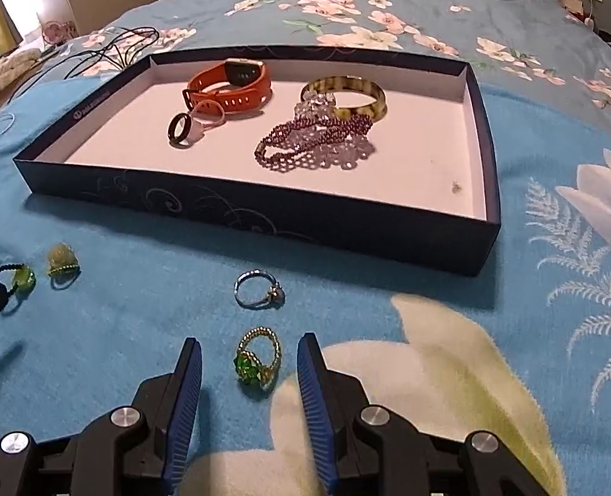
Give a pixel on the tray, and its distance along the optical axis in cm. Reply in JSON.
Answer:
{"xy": [258, 215], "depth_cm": 16.6}

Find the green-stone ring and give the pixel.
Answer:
[258, 363]

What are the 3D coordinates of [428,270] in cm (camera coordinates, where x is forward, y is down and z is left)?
(15.7, 1.0, -5.4)

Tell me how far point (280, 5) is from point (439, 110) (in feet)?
1.757

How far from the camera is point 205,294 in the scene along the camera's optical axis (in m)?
0.156

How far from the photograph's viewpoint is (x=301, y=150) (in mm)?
213

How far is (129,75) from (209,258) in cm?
24.4

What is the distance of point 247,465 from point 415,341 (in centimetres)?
7.6

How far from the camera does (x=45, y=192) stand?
0.215 metres

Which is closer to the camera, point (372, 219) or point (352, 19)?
point (372, 219)

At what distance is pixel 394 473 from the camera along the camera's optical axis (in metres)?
0.061

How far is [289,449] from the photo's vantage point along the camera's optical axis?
0.111m

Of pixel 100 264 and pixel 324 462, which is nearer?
pixel 324 462

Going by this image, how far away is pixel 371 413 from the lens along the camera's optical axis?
79 millimetres

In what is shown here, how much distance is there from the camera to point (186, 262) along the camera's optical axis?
0.552ft

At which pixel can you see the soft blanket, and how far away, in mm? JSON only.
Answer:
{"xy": [124, 322], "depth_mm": 147}

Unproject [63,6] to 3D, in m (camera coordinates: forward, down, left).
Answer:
(1.661, -1.629, 1.495)

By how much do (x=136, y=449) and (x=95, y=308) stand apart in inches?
4.26

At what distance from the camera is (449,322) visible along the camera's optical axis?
13.8cm

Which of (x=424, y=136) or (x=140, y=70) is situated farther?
(x=140, y=70)
